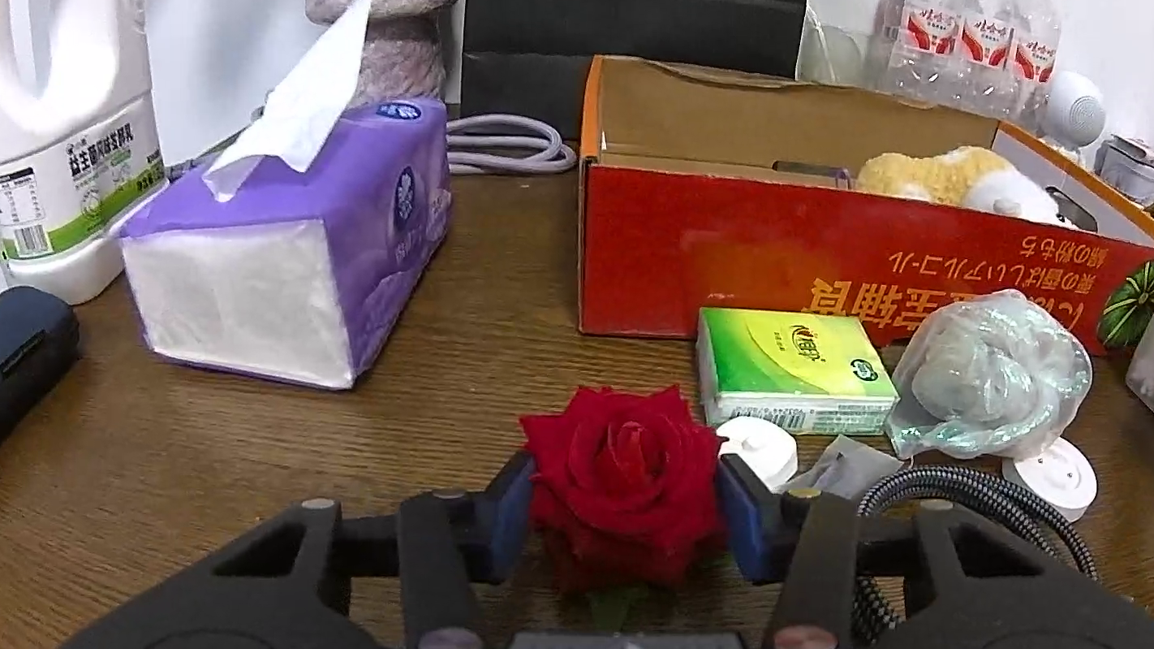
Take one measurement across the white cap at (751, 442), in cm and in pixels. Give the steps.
True size ≈ 2.8 cm
Edges: (724, 423), (796, 472)
Apparent size = sqrt((796 - 724)^2 + (472 - 423)^2) = 87 px
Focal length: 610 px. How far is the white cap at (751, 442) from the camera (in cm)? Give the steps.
Depth = focal length * true size / apparent size = 610 * 2.8 / 87 = 19.6 cm
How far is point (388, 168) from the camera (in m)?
0.208
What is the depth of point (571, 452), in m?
0.137
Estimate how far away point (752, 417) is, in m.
0.194
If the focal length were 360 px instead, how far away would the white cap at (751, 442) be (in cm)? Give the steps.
Depth = focal length * true size / apparent size = 360 * 2.8 / 87 = 11.6 cm
